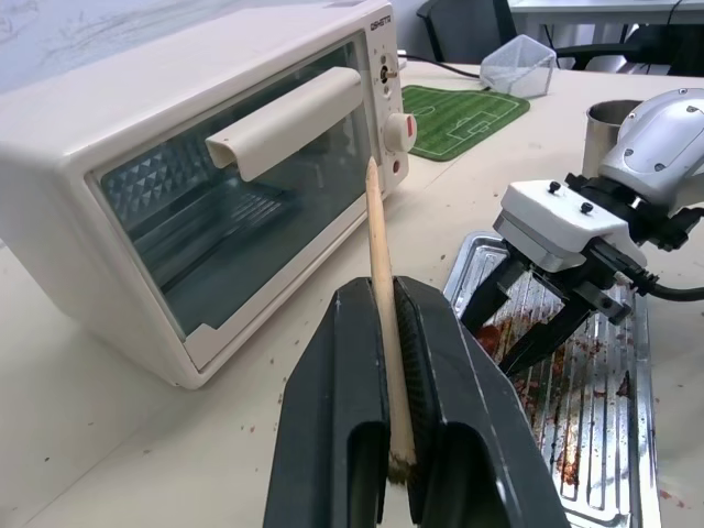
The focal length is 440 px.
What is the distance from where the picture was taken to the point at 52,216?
8.74 inches

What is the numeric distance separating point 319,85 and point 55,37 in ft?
1.54

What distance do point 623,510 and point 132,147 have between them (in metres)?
0.31

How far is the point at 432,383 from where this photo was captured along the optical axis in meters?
0.06

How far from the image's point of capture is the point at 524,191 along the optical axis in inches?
8.75

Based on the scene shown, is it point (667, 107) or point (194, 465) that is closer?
point (667, 107)

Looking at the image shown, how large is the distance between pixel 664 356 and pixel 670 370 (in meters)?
0.01

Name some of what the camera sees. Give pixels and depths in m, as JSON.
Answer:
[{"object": "wooden skewer", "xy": [381, 287], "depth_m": 0.090}]

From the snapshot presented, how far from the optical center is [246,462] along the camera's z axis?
27.9cm

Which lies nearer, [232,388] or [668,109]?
[668,109]

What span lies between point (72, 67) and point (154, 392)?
48.0 cm

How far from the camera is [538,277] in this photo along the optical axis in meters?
0.26

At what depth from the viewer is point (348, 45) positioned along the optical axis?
0.35 meters

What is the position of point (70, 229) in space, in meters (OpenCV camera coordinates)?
(-0.136, -0.019, 0.219)

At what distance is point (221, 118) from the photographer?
25.7 cm

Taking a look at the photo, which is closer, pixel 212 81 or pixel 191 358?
pixel 212 81

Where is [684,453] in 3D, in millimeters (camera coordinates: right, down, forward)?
(185, 101, 230)

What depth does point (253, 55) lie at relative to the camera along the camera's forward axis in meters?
0.28
